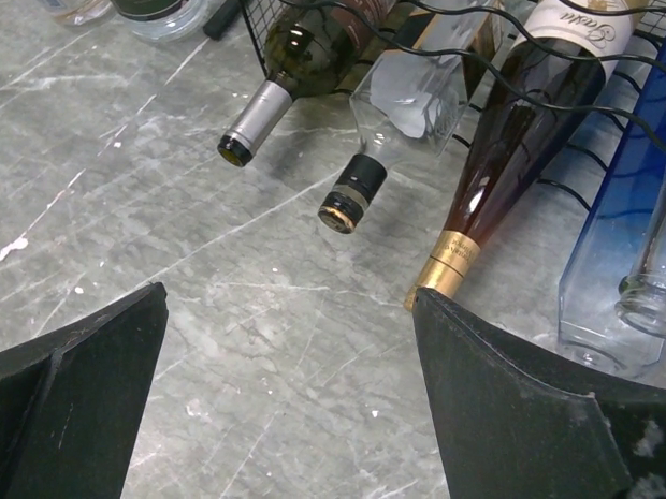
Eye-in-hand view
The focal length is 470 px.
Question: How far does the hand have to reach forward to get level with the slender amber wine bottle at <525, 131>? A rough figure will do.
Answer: 8 in

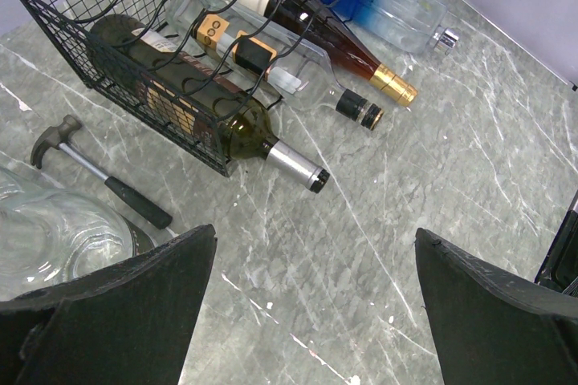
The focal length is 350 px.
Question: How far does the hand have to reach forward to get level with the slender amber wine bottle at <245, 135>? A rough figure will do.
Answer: 8 in

